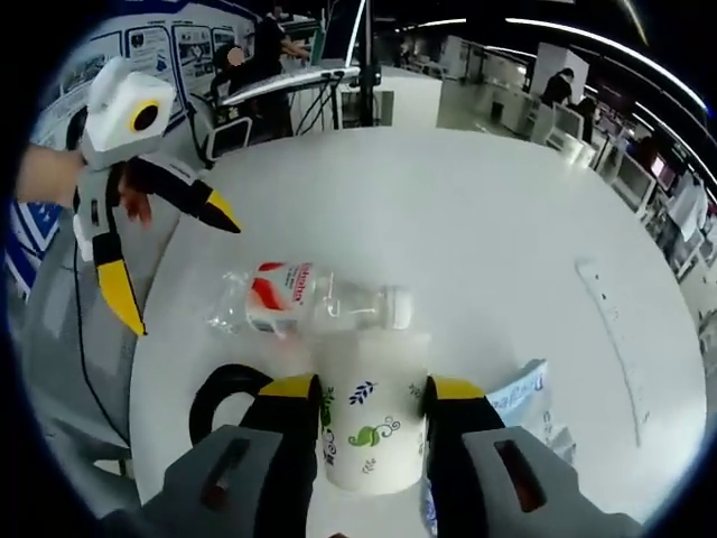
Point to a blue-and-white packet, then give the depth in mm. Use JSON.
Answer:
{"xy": [522, 391], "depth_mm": 135}

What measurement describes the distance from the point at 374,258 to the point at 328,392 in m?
0.161

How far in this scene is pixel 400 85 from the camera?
1366 millimetres

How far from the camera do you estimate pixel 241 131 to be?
1.205 metres

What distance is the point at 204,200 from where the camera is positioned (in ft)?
0.554

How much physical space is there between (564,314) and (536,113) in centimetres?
412.0

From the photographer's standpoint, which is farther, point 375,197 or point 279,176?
point 279,176

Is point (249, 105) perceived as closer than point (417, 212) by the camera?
No

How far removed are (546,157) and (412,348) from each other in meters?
0.703

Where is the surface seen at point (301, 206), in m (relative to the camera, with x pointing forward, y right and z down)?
(0.289, -0.088, -0.086)

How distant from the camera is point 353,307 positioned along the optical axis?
0.509 feet

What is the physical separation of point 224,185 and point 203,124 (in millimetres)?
1614

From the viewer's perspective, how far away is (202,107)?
1081 millimetres

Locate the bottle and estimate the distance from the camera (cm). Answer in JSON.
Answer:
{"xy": [308, 305], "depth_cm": 14.5}

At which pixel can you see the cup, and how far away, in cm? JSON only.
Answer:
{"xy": [370, 420], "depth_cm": 8.3}

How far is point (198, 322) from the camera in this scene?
188 mm

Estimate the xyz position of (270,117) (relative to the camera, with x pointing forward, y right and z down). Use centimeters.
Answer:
(130.3, -70.9, -110.7)

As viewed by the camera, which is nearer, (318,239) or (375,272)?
(375,272)

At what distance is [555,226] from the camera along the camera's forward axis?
281mm

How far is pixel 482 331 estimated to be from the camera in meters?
0.189
